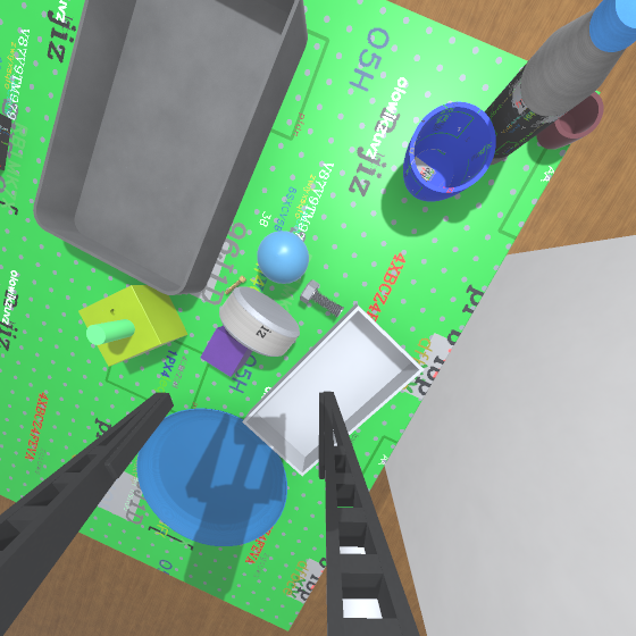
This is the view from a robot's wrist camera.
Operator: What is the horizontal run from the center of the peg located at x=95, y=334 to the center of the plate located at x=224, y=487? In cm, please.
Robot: 24 cm
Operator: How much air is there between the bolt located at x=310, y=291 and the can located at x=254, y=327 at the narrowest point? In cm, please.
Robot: 2 cm
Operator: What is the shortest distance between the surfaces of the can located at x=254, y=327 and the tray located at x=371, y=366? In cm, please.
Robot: 2 cm
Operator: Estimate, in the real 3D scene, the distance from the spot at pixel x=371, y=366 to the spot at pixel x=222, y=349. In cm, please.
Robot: 18 cm
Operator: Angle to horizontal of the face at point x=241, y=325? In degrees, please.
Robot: 8°
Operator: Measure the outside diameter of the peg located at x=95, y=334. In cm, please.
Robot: 2 cm
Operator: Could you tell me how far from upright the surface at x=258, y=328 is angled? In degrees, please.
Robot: 78°
